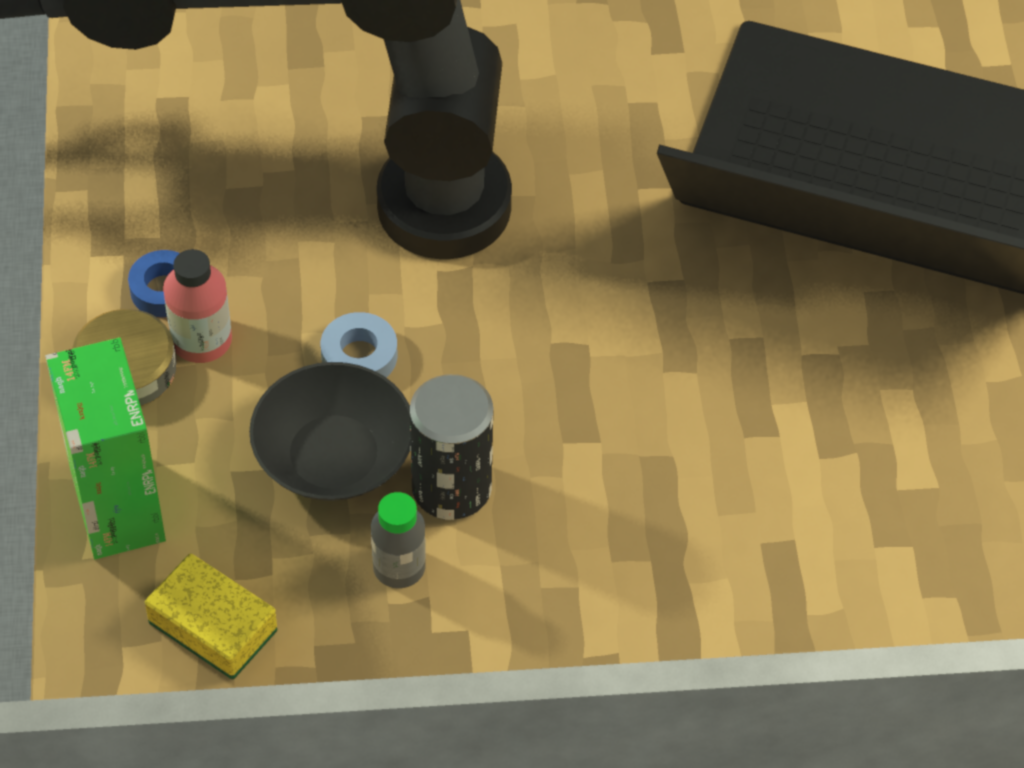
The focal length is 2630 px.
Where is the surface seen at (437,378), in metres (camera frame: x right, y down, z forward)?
(-0.059, -0.004, 2.093)

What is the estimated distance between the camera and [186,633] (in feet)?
6.77

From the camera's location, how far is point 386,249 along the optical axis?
2.32m

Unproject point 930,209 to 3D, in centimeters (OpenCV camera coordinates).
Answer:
(37.2, -15.5, 234.1)

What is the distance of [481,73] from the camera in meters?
2.21

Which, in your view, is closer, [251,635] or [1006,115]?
[251,635]

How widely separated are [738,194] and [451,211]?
0.831ft

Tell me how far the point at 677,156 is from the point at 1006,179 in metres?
0.38

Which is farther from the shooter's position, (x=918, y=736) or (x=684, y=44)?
(x=684, y=44)

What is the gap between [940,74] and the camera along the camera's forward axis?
2434mm

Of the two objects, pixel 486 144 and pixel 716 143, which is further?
pixel 716 143

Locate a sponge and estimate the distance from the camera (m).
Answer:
(211,616), 2.065 m

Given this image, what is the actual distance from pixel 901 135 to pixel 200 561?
763 millimetres

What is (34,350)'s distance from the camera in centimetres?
331.3

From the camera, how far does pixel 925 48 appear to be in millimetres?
2468

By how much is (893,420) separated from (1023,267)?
169 millimetres

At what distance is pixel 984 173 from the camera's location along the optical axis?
236.6 cm

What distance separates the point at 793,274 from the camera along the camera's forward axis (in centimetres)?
231.3
